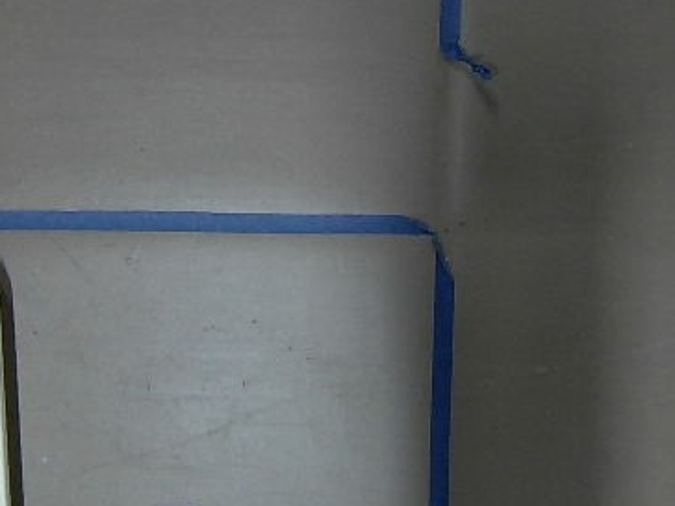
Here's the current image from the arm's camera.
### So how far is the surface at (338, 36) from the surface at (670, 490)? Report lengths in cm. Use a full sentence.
The real-world distance between the surface at (338, 36) and the surface at (670, 490) is approximately 28.8cm.

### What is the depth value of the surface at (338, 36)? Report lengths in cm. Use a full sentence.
From the viewpoint of this photo, the surface at (338, 36) is 41.4cm away.

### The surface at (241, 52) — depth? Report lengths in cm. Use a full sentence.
The camera sees the surface at (241, 52) at a depth of 41.9cm.

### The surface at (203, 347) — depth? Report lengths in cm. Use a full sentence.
From the viewpoint of this photo, the surface at (203, 347) is 44.7cm away.

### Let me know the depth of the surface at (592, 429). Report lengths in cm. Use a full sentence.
The picture puts the surface at (592, 429) at a depth of 44.0cm.

